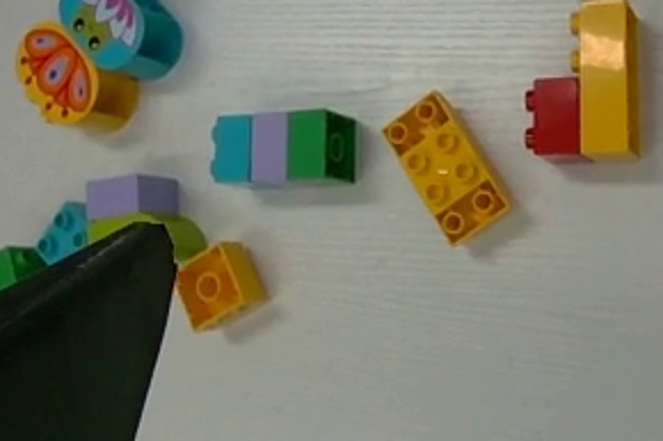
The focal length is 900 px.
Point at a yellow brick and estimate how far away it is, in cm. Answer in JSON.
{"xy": [609, 62], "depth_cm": 35.6}
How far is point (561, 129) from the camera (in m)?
0.361
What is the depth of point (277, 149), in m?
0.405
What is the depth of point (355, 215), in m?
0.420
